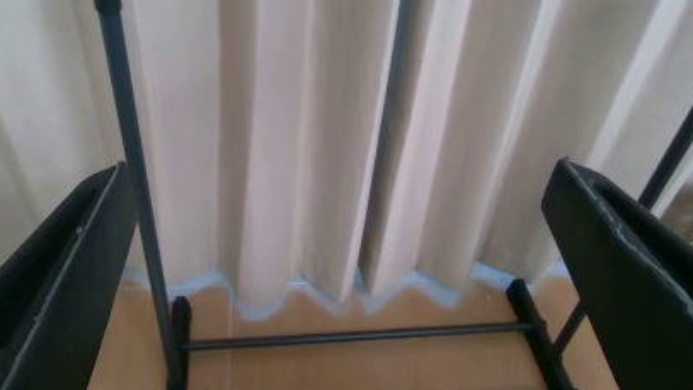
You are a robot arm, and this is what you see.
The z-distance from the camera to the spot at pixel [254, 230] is 107.4 centimeters.
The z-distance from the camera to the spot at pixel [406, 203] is 108.4 centimeters.
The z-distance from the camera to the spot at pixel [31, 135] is 92.3 centimeters.
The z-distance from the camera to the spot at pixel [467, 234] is 116.5 centimeters.
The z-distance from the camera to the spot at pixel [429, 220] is 119.5 centimeters.
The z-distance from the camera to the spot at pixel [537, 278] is 132.0 centimeters.
